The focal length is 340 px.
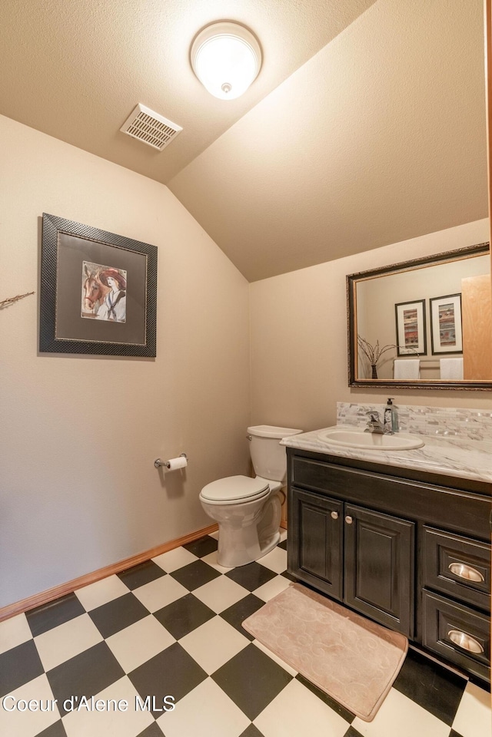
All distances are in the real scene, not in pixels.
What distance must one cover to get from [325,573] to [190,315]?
1732 millimetres

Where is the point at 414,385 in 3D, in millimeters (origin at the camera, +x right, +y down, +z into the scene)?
(925, 91, 1859)

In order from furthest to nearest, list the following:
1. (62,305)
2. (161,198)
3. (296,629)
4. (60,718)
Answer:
(161,198), (62,305), (296,629), (60,718)

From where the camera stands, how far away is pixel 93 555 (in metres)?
1.88

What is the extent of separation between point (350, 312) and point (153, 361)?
50.5 inches

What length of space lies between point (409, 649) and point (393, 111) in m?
2.27

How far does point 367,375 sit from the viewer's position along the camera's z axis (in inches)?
81.3

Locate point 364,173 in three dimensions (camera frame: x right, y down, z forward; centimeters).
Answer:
(60, -99, 171)

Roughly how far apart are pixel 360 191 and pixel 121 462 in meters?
2.02

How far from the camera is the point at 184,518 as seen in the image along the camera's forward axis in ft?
7.57

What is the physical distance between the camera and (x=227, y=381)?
260 cm

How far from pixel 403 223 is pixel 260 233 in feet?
2.90

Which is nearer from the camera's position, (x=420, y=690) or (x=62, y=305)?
(x=420, y=690)

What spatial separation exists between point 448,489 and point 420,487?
10cm

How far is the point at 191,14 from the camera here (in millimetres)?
1244

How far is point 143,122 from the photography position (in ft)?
5.54

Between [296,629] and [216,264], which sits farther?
[216,264]

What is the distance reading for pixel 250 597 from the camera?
1.73m

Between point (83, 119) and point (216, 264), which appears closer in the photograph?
point (83, 119)

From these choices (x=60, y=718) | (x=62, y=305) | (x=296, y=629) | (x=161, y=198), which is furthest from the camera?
(x=161, y=198)

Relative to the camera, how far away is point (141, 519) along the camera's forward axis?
2.08 meters

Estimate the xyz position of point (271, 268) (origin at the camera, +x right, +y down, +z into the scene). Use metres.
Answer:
(0.19, -0.75, 2.52)

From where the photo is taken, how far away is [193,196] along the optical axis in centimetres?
222
